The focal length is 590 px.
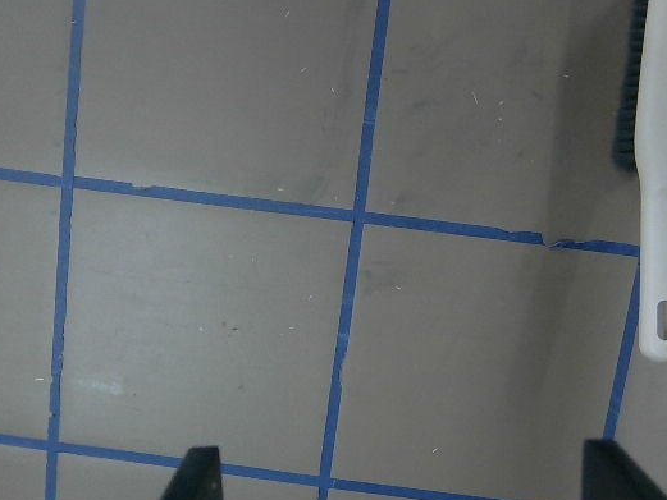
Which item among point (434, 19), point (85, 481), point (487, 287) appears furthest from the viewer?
point (85, 481)

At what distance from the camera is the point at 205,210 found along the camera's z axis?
19.58 inches

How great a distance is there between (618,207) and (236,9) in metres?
0.346

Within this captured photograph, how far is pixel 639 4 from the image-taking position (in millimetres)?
450

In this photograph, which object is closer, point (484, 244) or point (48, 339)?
point (484, 244)

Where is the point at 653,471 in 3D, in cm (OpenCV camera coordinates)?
(27.9, 19.3, 51.0)

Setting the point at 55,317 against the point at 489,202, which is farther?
the point at 55,317

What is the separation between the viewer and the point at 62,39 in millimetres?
482

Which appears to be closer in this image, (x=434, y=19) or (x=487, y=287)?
(x=434, y=19)

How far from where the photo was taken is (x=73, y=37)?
1.578ft

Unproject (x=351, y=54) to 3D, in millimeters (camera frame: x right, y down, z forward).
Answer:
(14, -156, 470)

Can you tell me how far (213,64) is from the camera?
478 millimetres

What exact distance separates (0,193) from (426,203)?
1.170 feet

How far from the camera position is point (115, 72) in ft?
1.587

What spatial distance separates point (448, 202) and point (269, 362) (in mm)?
204

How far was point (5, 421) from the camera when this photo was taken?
540 mm

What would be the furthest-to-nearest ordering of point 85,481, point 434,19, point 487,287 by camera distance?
point 85,481, point 487,287, point 434,19

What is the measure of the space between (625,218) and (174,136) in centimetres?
37.4

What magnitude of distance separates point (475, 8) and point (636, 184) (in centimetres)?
19.2

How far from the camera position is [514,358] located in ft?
1.645

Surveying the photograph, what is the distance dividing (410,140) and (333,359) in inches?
7.74

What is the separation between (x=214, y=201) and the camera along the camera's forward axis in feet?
1.626

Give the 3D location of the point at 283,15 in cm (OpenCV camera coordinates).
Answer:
(-3.9, -18.5, 46.9)
